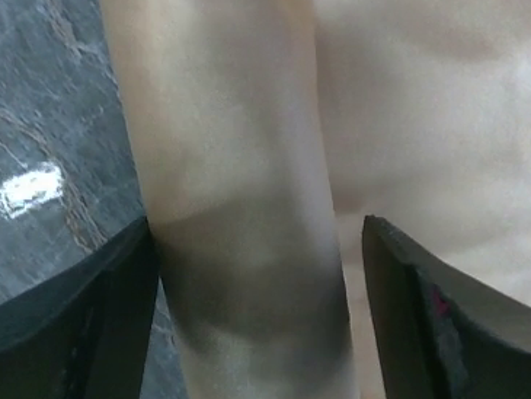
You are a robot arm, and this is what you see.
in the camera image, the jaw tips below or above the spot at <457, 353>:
above
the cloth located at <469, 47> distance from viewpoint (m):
0.157
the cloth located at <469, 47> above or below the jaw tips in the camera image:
above
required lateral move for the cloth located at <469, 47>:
right
